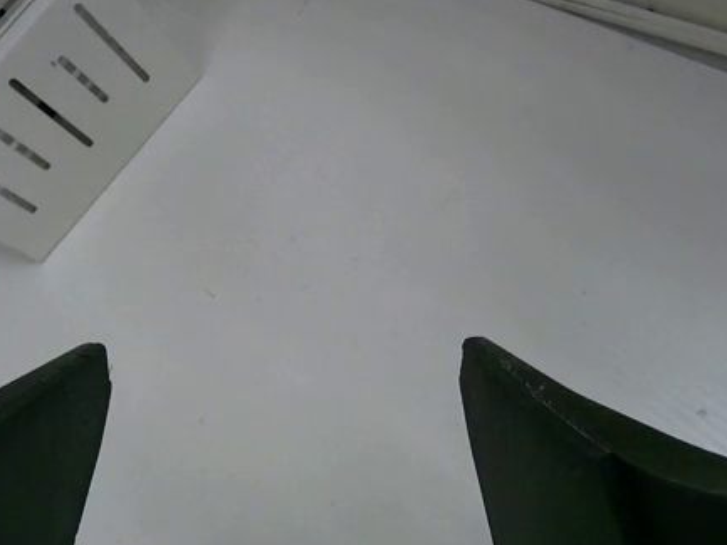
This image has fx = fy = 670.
Operator: So how far away from us is the bins near 17,114 in this picture? (in cm) Return JSON.
Robot: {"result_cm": 40.4}
Operator: So how far away from us is point 432,91 in this picture? (in cm) Return JSON.
Robot: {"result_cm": 42.5}
Operator: So how far away from us is point 395,237 in this picture? (in cm) Return JSON.
Robot: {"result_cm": 39.5}
Operator: So how far away from us is point 15,467 in this picture? (in cm) Return JSON.
Robot: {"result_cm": 9.8}
Operator: So how far away from us is point 156,493 in this picture? (in cm) Return JSON.
Robot: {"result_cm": 38.3}
